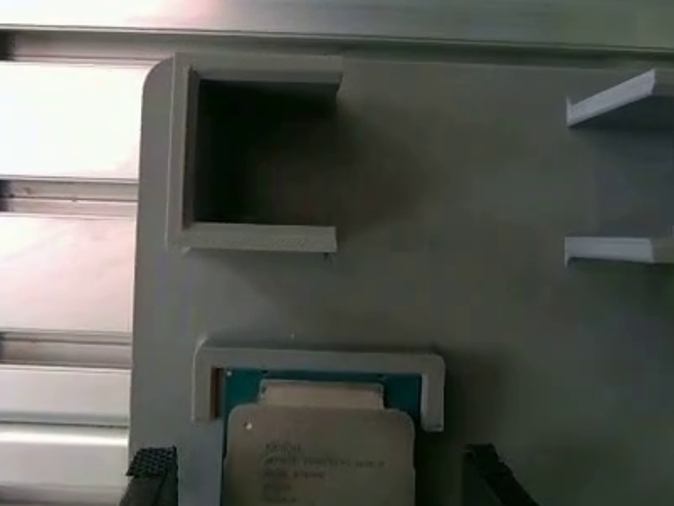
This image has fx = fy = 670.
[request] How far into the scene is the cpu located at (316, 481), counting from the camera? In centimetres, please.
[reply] 15.4 centimetres
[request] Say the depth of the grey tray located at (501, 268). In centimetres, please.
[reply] 17.2 centimetres
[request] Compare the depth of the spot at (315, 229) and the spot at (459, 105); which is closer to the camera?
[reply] The spot at (315, 229)
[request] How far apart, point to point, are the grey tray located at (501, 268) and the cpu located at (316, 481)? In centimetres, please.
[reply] 6.9 centimetres
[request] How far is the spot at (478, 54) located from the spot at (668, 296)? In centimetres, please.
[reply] 7.8 centimetres
